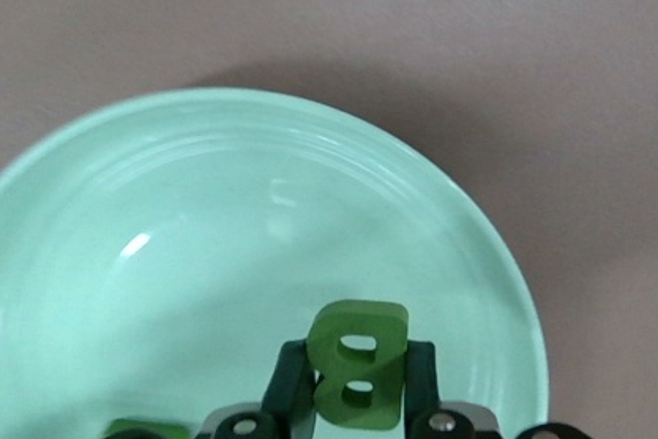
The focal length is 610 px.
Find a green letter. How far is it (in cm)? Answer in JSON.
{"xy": [355, 362], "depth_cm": 14.7}
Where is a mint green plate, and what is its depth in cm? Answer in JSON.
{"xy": [127, 243], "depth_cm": 20.6}
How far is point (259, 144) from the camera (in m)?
0.196
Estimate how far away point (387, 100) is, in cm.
20.1
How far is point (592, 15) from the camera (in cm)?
19.4
